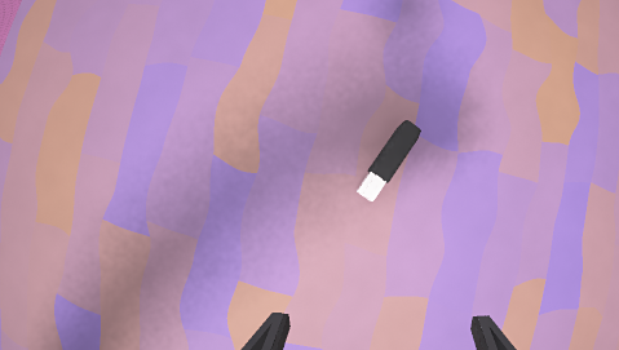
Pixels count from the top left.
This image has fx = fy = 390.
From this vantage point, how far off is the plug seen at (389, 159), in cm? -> 23.8
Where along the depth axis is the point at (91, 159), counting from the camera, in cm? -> 24.4
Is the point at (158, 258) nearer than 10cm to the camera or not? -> No.
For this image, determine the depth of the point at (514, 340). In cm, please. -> 24.9
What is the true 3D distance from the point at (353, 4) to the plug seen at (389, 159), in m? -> 0.115
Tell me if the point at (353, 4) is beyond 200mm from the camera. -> Yes.
